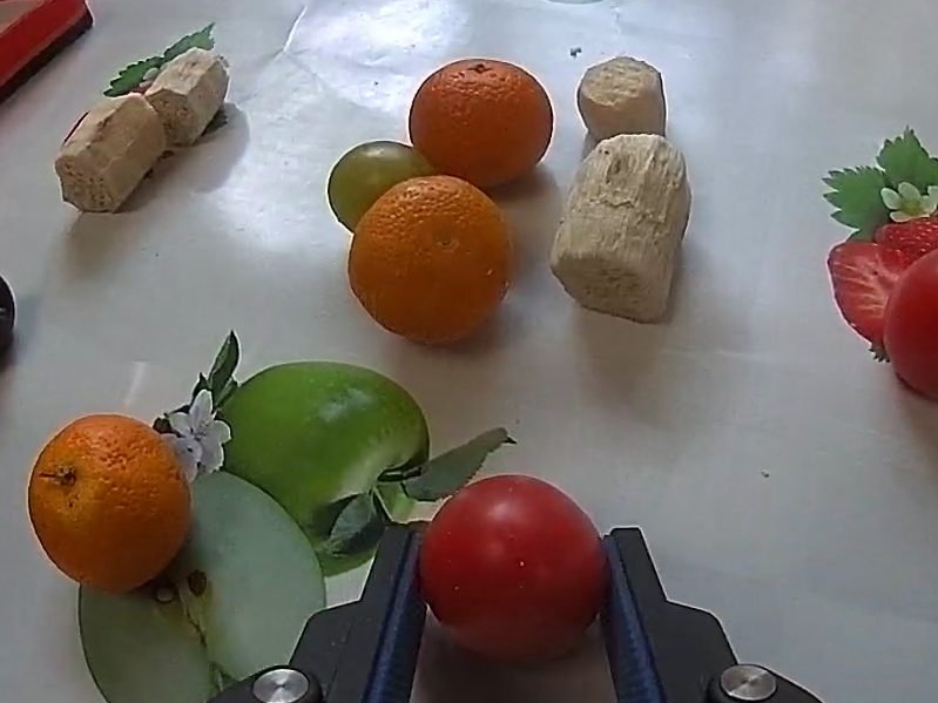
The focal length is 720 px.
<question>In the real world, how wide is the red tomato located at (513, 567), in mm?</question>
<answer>29 mm</answer>
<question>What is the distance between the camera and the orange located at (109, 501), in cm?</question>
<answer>11.7 cm</answer>
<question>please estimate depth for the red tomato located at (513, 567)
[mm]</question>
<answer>102 mm</answer>
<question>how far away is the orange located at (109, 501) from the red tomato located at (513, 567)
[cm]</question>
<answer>7.6 cm</answer>
